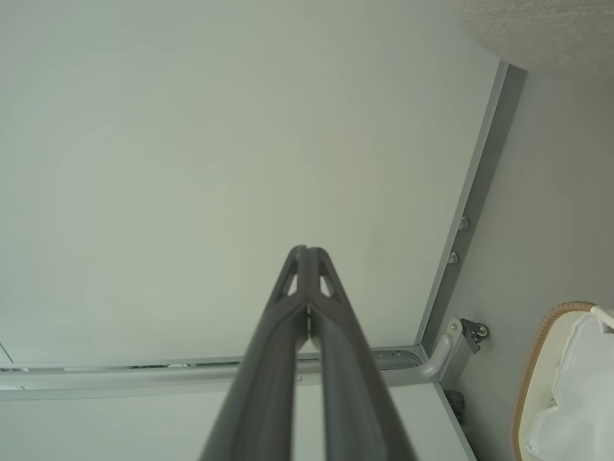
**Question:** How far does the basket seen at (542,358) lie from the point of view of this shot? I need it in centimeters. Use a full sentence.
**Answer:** The range from the camera to the basket seen at (542,358) is 41.6 centimeters.

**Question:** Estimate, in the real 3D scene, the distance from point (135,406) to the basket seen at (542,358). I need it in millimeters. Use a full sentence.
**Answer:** In the real scene, point (135,406) and the basket seen at (542,358) are separated by 824 millimeters, point to point.

